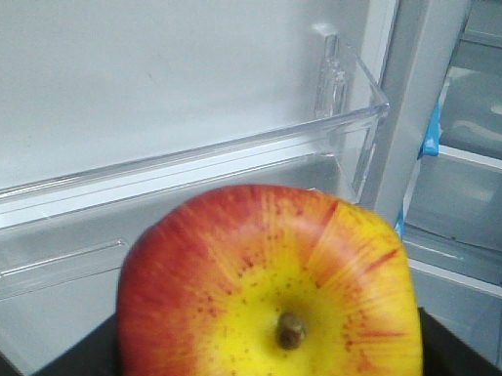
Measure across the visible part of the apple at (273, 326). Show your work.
True size: about 5.9 cm
Edge pixels: (118, 326), (419, 326)
Apparent size = 419 - 118 = 301 px
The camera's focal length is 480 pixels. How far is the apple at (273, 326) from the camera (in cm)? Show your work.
Depth = focal length * true size / apparent size = 480 * 5.9 / 301 = 9.4 cm
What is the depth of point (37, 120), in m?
0.312
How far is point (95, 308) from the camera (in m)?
0.468
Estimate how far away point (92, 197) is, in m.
0.337
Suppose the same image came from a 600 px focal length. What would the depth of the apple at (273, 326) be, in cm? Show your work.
Depth = focal length * true size / apparent size = 600 * 5.9 / 301 = 11.8 cm
